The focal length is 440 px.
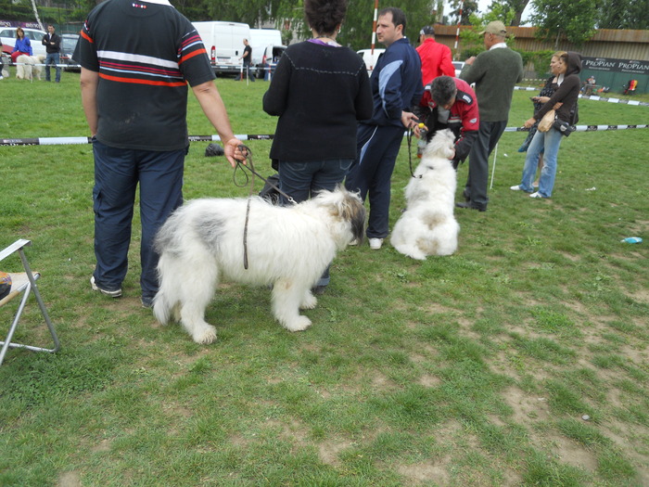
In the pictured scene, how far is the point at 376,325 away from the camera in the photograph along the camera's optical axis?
139 inches

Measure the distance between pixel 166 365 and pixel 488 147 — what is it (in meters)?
5.17

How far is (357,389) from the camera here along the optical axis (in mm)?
2820

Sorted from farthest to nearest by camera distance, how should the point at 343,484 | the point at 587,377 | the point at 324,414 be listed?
the point at 587,377
the point at 324,414
the point at 343,484

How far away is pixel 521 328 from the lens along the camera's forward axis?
361cm

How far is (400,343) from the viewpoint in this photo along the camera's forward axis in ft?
10.9

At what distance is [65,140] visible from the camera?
19.0 feet

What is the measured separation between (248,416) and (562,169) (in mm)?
8611

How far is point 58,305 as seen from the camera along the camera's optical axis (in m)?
3.45

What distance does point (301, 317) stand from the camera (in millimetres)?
3443

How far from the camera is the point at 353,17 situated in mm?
28844

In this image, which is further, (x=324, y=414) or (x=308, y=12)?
(x=308, y=12)

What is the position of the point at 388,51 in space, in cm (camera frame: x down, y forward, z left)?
(-182, 419, -61)

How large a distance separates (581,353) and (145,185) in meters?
3.45

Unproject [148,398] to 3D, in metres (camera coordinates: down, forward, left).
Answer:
(0.92, 2.62, 1.04)

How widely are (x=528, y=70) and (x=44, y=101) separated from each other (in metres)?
34.8

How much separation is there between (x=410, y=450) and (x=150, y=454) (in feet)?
4.42

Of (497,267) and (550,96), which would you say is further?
(550,96)

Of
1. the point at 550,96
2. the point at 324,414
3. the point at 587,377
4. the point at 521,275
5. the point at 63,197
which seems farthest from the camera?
the point at 550,96

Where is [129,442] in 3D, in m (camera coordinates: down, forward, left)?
(1.03, 2.29, 1.01)

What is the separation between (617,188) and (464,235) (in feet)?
13.8

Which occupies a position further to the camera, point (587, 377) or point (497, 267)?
point (497, 267)

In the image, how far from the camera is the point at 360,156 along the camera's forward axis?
4633 millimetres
